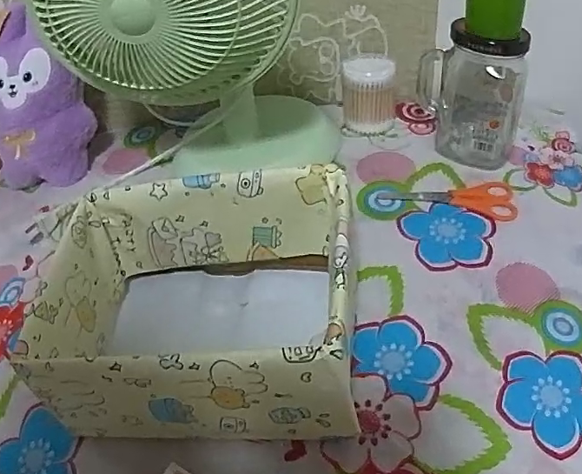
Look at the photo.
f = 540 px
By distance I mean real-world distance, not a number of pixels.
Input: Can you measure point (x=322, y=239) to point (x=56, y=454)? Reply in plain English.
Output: From point (x=322, y=239) to point (x=56, y=454) it is 25cm.
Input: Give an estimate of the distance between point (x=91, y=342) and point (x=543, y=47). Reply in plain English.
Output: In the real scene, point (x=91, y=342) and point (x=543, y=47) are separated by 56cm, point to point.
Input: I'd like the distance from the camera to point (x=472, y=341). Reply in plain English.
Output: The depth of point (x=472, y=341) is 36cm.
